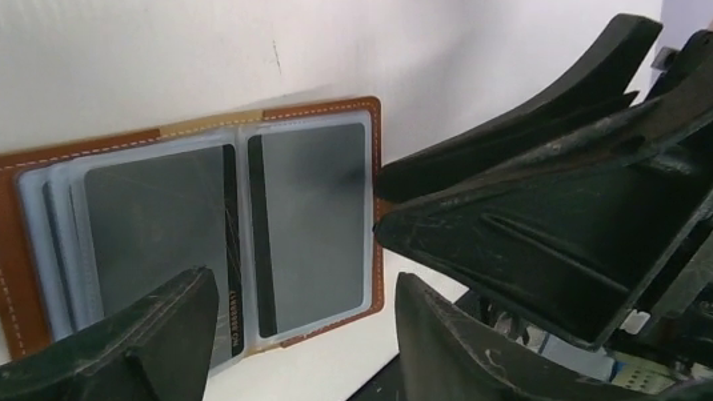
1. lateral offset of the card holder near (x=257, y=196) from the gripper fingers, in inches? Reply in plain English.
For the fingers to line up with the card holder near (x=257, y=196), the hand should shift 0.8 in to the left.
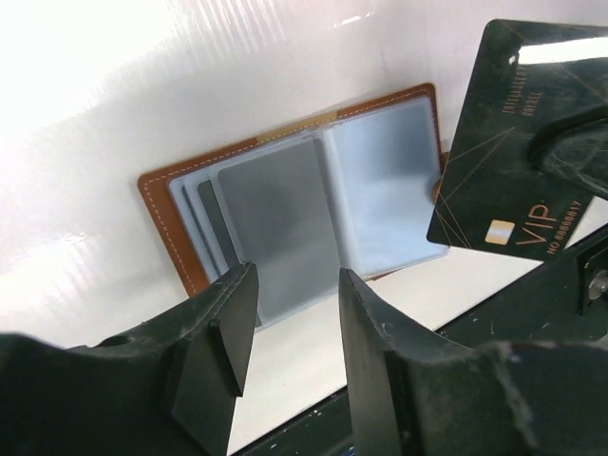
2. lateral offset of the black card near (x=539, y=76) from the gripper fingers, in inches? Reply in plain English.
For the fingers to line up with the black card near (x=539, y=76), the hand should shift 3.1 in to the right.
